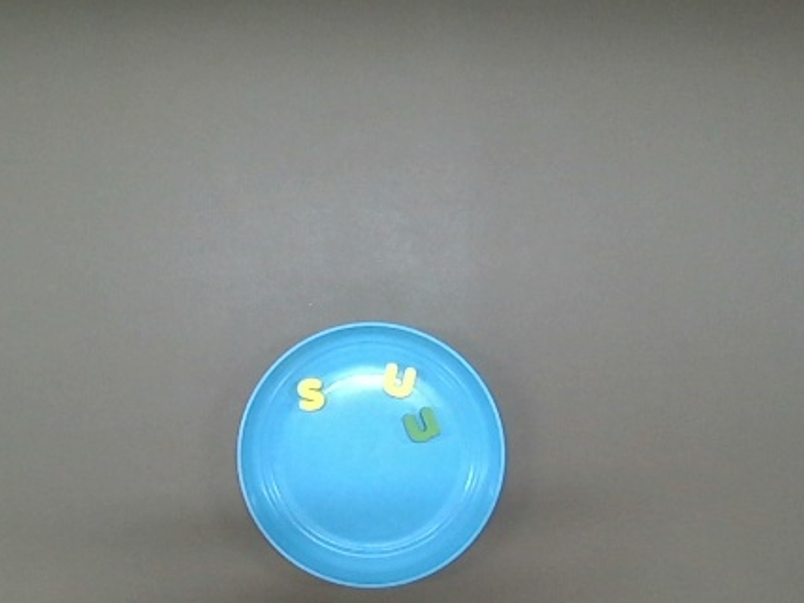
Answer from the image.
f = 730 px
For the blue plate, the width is 0.197 m.
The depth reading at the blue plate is 0.559 m.
